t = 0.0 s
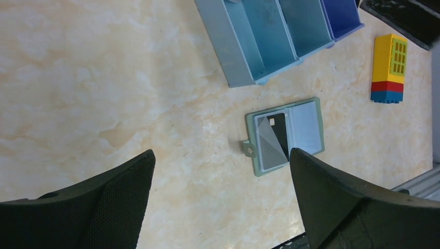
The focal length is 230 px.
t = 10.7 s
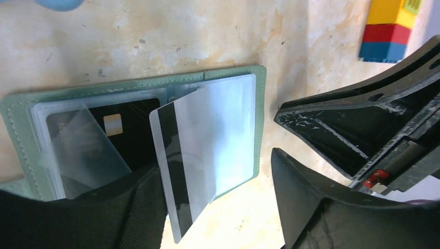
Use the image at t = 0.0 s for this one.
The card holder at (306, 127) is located 29.2 centimetres from the end effector's fingertips.
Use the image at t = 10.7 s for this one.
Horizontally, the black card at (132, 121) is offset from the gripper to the left.
